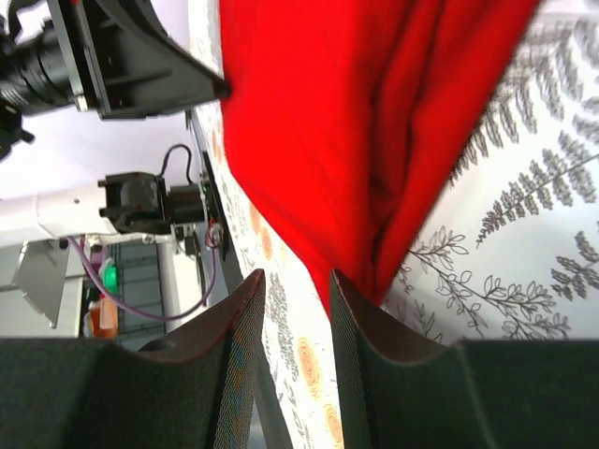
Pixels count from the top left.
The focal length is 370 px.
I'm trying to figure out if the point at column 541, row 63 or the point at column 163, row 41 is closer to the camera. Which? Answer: The point at column 541, row 63.
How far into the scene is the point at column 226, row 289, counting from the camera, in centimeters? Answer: 57.5 cm.
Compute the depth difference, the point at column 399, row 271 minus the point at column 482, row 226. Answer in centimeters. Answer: 3.7 cm.
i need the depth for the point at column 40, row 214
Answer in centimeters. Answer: 47.6 cm.
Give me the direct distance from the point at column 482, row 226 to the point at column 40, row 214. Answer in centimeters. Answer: 54.3 cm.
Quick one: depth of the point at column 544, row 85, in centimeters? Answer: 7.5 cm.
